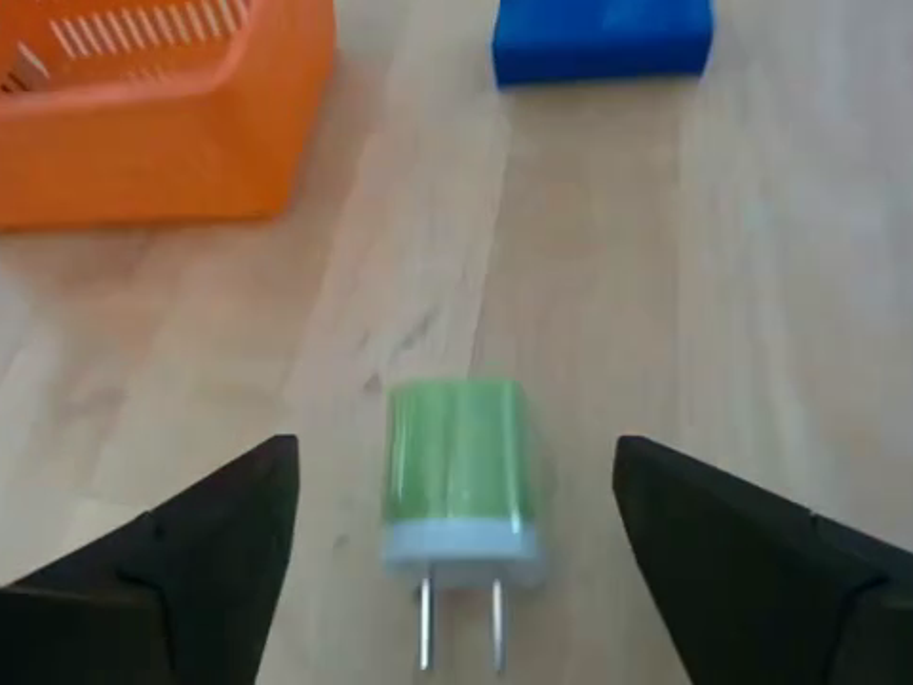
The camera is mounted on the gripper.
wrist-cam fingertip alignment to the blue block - Right: 38 millimetres; up: 80 millimetres
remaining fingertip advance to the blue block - 104 millimetres
